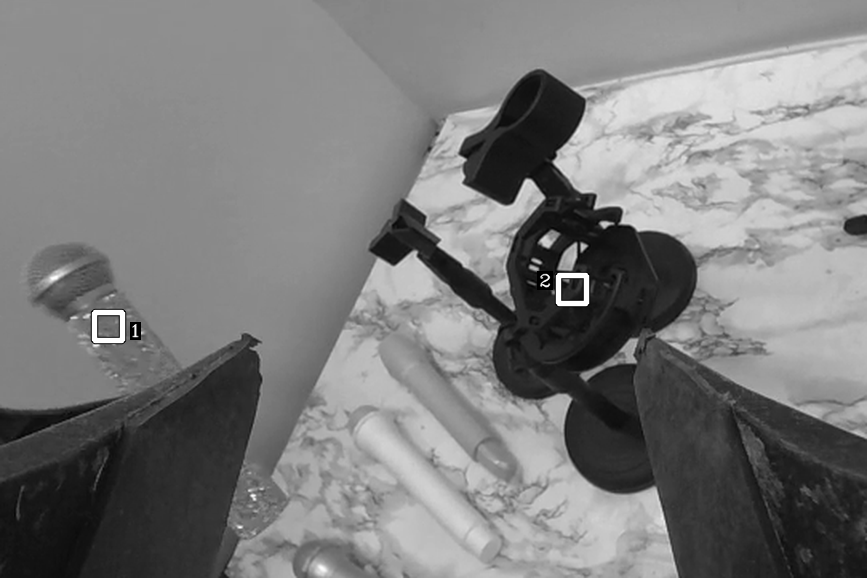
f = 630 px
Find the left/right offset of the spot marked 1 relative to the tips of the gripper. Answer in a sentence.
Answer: For the fingers to line up with the spot marked 1, the hand should shift 22.4 cm left.
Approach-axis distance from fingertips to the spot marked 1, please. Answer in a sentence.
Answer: Only counting the approach direction, the spot marked 1 is forward of the fingertip plane by 15.0 cm.
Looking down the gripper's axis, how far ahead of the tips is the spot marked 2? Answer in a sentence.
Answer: Measured along the approach axis, the fingertips are short of the spot marked 2 by 12.8 cm.
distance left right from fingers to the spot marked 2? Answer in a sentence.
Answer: The left/right gap between the gripper fingers and the spot marked 2 measures 6.1 cm right.
